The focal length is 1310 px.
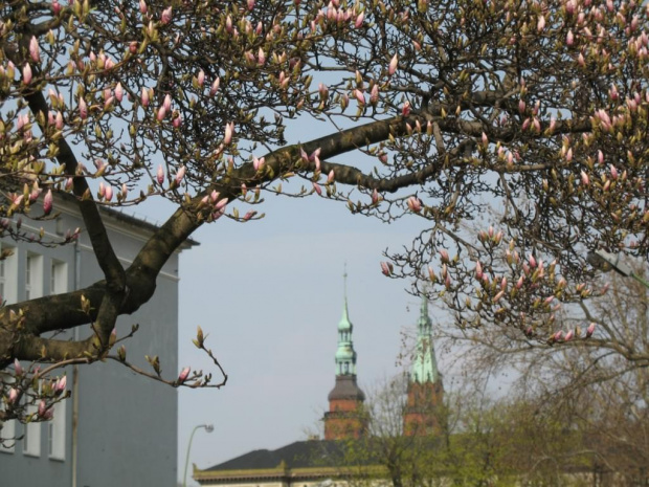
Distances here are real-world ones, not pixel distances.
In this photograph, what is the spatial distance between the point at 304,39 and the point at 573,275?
3780mm

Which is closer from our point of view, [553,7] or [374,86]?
[374,86]

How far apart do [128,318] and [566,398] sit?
71.1ft

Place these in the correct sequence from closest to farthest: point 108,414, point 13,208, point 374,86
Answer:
point 13,208 < point 374,86 < point 108,414

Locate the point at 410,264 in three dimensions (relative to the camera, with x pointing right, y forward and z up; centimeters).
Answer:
(80, 1215, -19)

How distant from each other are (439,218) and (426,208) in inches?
5.9

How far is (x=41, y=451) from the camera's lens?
45875 millimetres

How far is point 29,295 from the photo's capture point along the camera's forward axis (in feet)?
154

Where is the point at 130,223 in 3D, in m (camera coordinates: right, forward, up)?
(-7.71, 52.16, 0.79)

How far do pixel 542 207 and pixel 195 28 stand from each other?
3686mm

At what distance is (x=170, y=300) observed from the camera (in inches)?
2232

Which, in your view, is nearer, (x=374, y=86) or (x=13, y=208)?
(x=13, y=208)

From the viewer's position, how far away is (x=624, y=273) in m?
18.3

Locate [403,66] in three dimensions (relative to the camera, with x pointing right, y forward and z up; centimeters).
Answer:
(73, 1209, 163)

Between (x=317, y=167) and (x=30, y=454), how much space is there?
37.6 metres

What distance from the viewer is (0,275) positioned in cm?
4500

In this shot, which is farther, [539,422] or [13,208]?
[539,422]

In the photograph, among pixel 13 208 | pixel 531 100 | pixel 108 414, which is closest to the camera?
pixel 13 208

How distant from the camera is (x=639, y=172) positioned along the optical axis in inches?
457

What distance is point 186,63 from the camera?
1194 centimetres

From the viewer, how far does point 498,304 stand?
10.9 m

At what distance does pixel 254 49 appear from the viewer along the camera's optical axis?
1088cm

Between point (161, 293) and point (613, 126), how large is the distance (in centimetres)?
4604
